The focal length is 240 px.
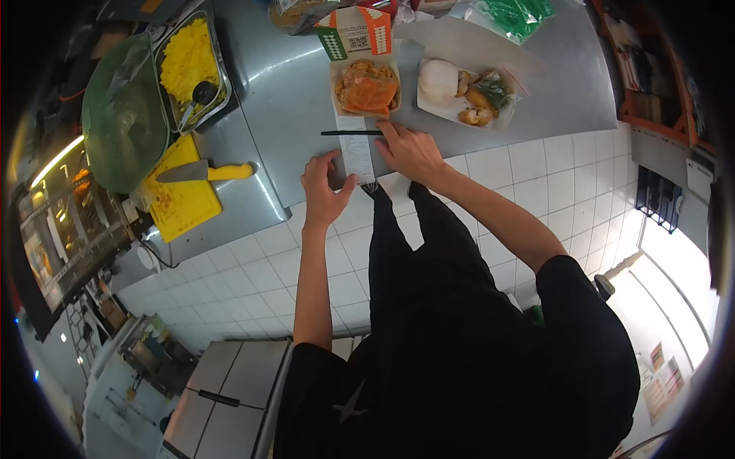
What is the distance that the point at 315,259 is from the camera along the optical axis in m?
0.44

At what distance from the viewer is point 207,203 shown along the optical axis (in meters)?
0.52

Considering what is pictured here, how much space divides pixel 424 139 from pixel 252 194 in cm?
40.0

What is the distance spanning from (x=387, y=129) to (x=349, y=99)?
0.09 metres

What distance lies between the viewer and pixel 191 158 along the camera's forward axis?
0.46 m

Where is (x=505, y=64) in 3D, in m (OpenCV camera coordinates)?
(0.235, -0.288, 0.264)

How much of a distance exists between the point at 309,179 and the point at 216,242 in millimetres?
392

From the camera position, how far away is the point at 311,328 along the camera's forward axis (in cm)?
41.2

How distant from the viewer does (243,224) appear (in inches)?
21.72

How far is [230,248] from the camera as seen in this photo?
1.65m

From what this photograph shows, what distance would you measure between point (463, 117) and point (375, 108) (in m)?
0.16

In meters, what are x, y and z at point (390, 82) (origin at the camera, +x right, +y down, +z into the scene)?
(0.042, -0.266, 0.344)

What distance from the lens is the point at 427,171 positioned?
38.0cm

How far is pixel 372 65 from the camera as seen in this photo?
1.141 ft

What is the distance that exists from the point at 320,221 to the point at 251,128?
10.94 inches

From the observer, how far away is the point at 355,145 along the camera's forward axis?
45.1cm

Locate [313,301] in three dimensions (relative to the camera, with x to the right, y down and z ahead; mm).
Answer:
(-101, 127, 426)
